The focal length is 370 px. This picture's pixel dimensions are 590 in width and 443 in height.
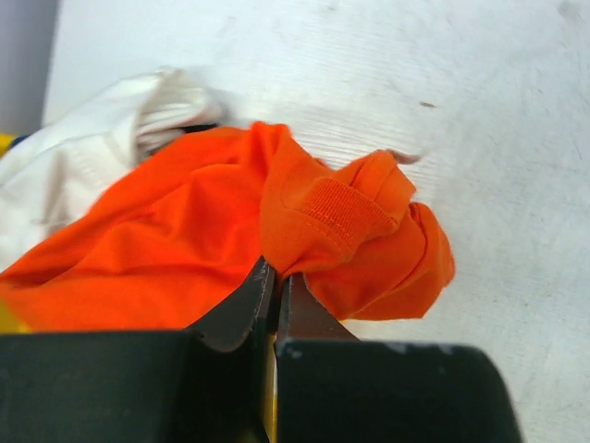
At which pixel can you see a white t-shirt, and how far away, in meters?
(81,157), 0.263 meters

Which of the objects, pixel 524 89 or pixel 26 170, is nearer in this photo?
pixel 26 170

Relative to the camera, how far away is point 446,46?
1.024 feet

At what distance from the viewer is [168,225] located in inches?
9.76

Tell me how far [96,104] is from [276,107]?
0.15 meters

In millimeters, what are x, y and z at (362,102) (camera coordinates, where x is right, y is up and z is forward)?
(60, 107, 328)

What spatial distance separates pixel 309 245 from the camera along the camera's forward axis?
0.400 ft

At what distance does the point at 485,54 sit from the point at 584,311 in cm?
23.2

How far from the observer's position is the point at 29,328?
0.850 ft

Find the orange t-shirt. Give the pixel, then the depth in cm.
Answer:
(323, 216), 12.2 cm

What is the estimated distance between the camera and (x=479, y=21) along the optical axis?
306 mm

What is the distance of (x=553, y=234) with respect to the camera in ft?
0.99

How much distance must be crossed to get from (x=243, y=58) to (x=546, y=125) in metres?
0.27

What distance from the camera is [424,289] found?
165 mm

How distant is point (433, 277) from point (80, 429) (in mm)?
155

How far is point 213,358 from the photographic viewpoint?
0.136ft

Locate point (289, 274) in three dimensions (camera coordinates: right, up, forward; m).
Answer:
(-0.002, -0.018, 0.121)

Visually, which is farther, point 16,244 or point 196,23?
point 196,23

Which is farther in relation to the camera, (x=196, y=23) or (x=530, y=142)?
(x=196, y=23)
